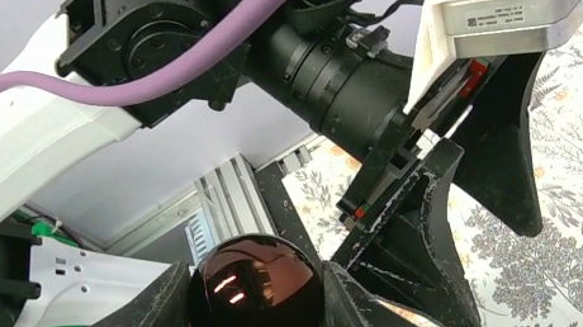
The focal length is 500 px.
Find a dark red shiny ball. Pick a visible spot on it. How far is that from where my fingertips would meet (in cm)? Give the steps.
Where the fingertips would meet: pixel (252, 276), depth ~ 14.9 cm
Dark red shiny ball: pixel (257, 289), depth ~ 12.0 cm
Forward = object depth - fingertip depth = 12.0 - 14.9 = -2.9 cm
Right of the fingertips ~ 0.2 cm
Down from the fingertips ~ -0.1 cm
Distance = sqrt(forward**2 + right**2 + down**2) = sqrt((-2.9)**2 + 0.2**2 + (-0.1)**2) = 2.9 cm
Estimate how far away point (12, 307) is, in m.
0.357
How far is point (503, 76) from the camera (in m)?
0.261
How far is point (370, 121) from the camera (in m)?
0.243
